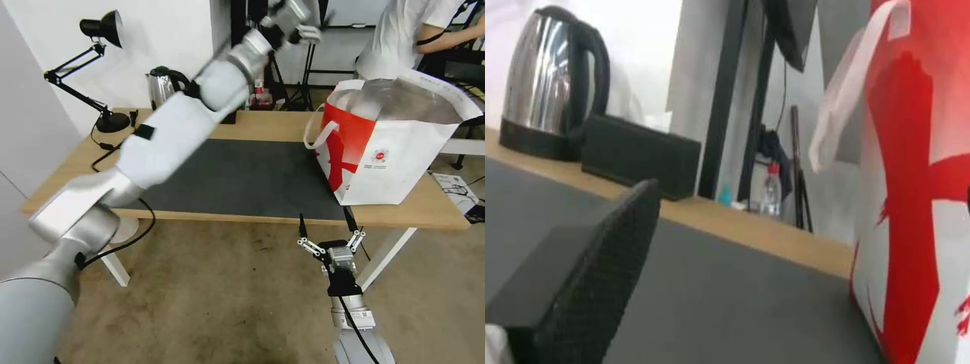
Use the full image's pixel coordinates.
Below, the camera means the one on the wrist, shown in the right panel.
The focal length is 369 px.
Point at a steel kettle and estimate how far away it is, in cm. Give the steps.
Pixel: (551, 88)
Endpoints: (509, 73), (608, 93)
Size in the image = √((608 - 509)² + (93 - 73)²) = 101 px
Real size ≈ 20.2 cm
Depth = focal length · real size / size in the image = 369 · 20.2 / 101 = 73.8 cm
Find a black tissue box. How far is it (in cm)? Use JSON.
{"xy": [639, 153], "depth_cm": 76.5}
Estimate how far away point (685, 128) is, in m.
0.995
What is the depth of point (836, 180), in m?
2.783
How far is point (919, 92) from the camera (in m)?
0.327
